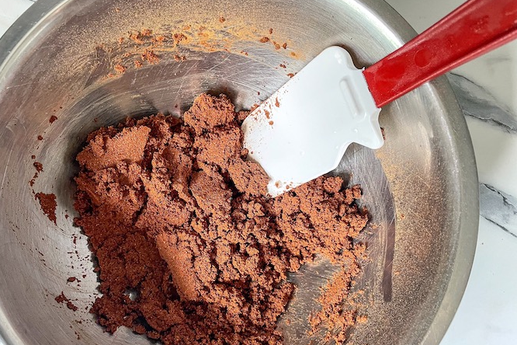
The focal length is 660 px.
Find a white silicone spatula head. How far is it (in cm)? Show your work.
Location: (313, 122)
Edge pixels: (263, 167), (361, 74)
Size in pixels = sqrt((361 - 263)^2 + (167 - 74)^2) = 135 px
Real size ≈ 7.0 cm
Depth = focal length * real size / size in pixels = 660 * 7.0 / 135 = 34.2 cm
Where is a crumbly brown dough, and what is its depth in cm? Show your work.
Location: (207, 236)
Edge pixels: (77, 159), (354, 315)
Size in pixels = sqrt((354 - 77)^2 + (315 - 159)^2) = 318 px
Real size ≈ 17.5 cm
Depth = focal length * real size / size in pixels = 660 * 17.5 / 318 = 36.3 cm
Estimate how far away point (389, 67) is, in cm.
30.9
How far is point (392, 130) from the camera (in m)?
0.34
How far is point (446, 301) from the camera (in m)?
0.32
